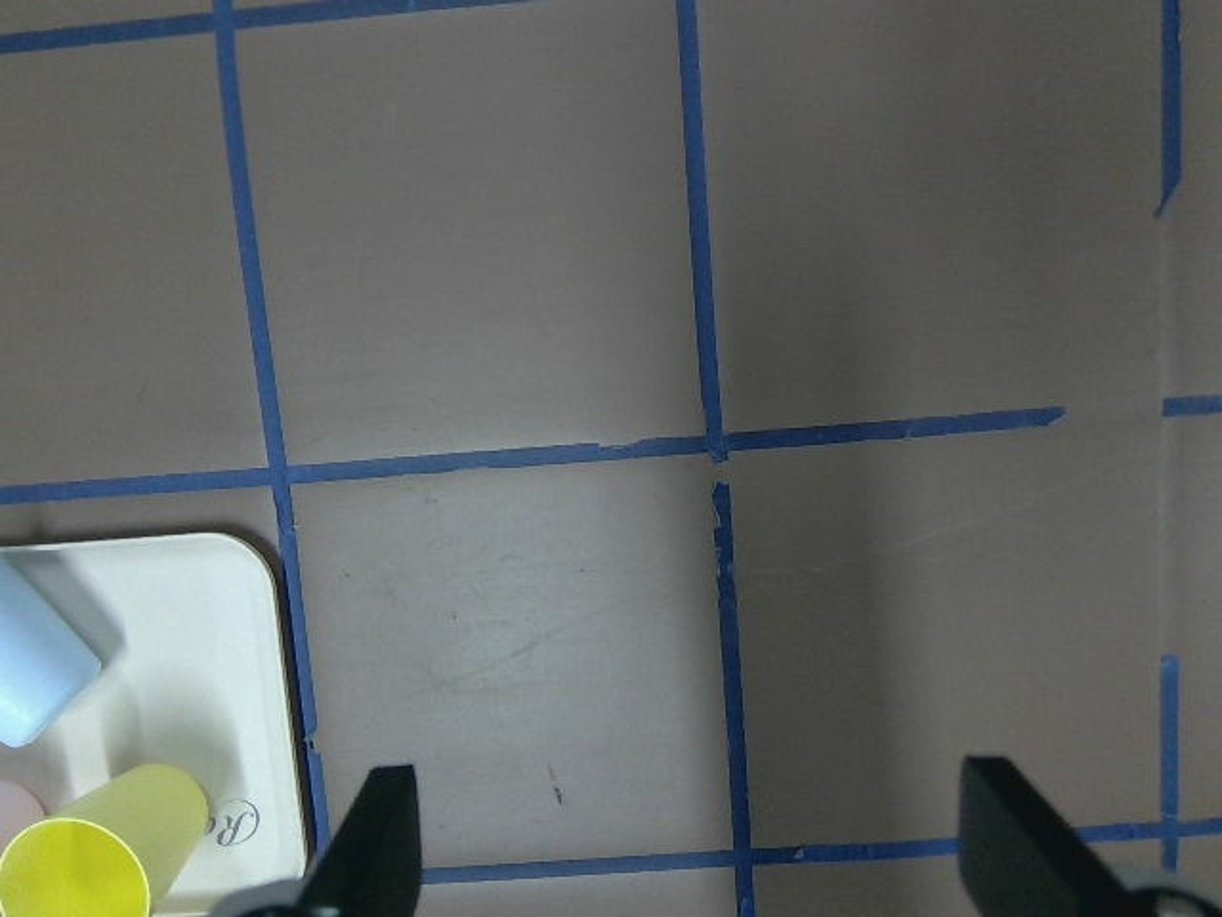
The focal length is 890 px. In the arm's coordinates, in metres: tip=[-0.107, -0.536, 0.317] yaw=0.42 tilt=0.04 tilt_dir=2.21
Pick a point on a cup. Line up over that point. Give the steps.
Cup: at (111, 851)
Spot straight below the gripper: (648, 520)
Gap right in the image ≈ -0.291 m
Gap up in the image ≈ -0.170 m
Image right, in the arm's axes = (cos(yaw), sin(yaw)) = (cos(0.42), sin(0.42)) = (0.913, 0.408)
Image up, in the arm's axes = (-sin(yaw), cos(yaw)) = (-0.408, 0.913)
Move = gap right × image right + gap up × image up = -0.291 × (0.913, 0.408) + (-0.170) × (-0.408, 0.913) = (-0.196, -0.274) m
Goal = tip + move = (-0.107, -0.536) + (-0.196, -0.274) = (-0.303, -0.810) m
Length of the move = √((-0.196)² + (-0.274)²) = 0.337 m
Lined up to begin with (within 0.02 m)? 0.337 ≥ 0.02, so no
